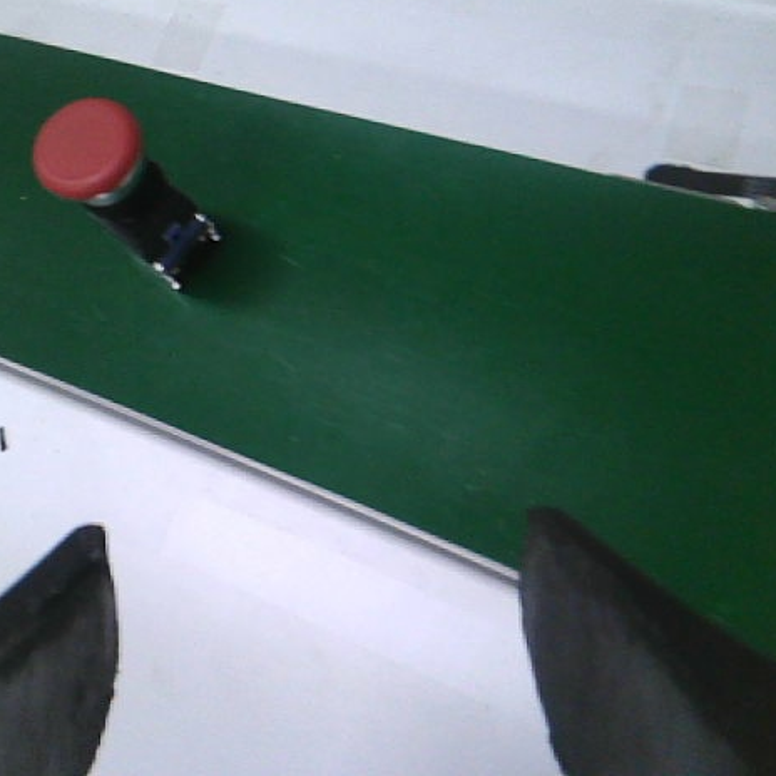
Would the red button make it through a 0.07 m-wide passage?

yes

